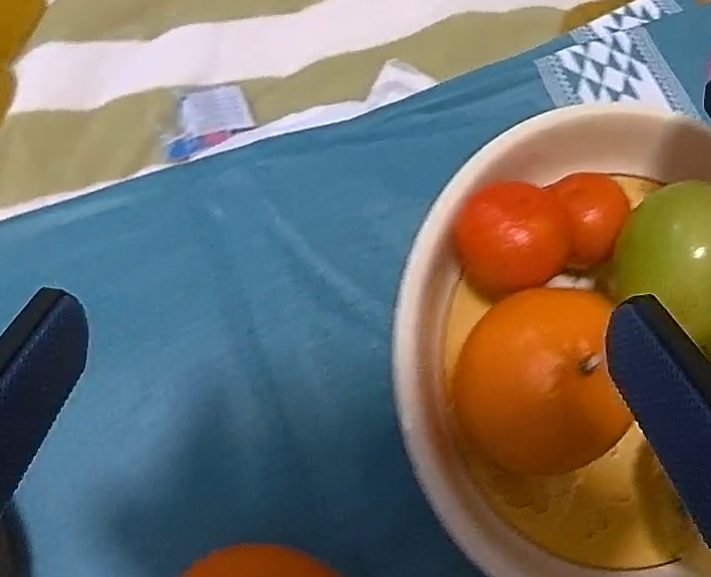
distance from camera to the surface at <476, 483>: 0.198 m
the surface at <402, 496> depth: 0.203 m
farther object (the surface at <647, 305> | the surface at <157, 370>): The surface at <157, 370>
the surface at <1, 300> camera distance: 0.209 m
camera depth of the surface at <220, 16>: 0.495 m
estimated depth of the surface at <132, 228>: 0.225 m
the surface at <157, 370> / the surface at <220, 16> distance: 0.394 m
the surface at <1, 300> ↔ the surface at <647, 305> distance: 0.213 m
